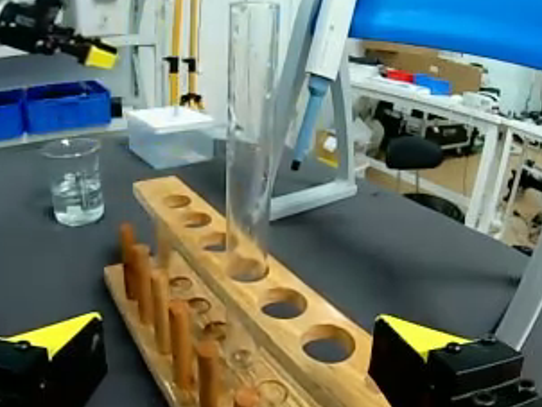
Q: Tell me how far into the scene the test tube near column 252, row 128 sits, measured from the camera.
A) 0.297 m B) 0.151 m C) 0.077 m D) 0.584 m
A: B
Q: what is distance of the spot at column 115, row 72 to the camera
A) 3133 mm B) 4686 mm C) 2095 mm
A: C
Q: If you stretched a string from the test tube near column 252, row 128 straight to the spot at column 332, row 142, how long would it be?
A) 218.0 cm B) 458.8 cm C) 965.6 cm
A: A
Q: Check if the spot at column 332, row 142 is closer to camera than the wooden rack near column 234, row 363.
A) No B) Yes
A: A
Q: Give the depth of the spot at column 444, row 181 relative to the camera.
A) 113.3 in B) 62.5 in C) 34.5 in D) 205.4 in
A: A
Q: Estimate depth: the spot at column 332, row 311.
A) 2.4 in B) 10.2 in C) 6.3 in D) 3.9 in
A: C
